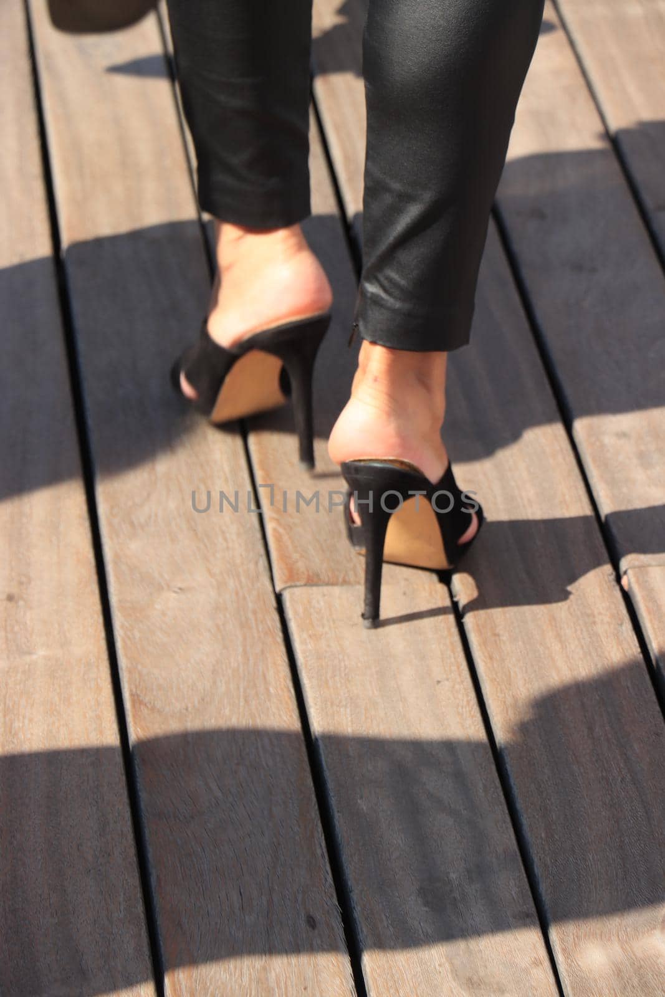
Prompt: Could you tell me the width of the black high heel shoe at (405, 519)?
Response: I'd estimate 9.5 cm.

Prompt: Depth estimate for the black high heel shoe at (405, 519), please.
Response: Close to 111.5 cm.

